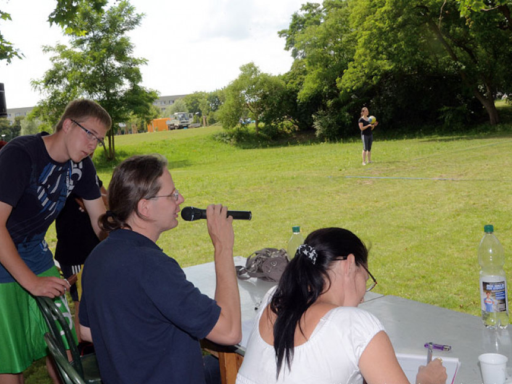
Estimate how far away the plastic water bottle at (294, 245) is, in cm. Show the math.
Endpoints: (299, 226), (290, 260)
Real size ~ 19.3 cm
Size in pixels = sqrt((299 - 290)**2 + (260 - 226)**2) = 35 px
Focal length ~ 520 px
Distance = focal length * real size / size in pixels = 520 * 19.3 / 35 = 286.7 cm
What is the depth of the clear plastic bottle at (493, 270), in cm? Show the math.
Endpoints: (489, 224), (495, 328)
Real size ~ 39.5 cm
Size in pixels = sqrt((495 - 489)**2 + (328 - 224)**2) = 104 px
Distance = focal length * real size / size in pixels = 520 * 39.5 / 104 = 197.5 cm
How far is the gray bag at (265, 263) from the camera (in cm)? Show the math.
Endpoints: (235, 265), (284, 270)
Real size ~ 26.9 cm
Size in pixels = sqrt((284 - 235)**2 + (270 - 265)**2) = 49 px
Distance = focal length * real size / size in pixels = 520 * 26.9 / 49 = 285.5 cm
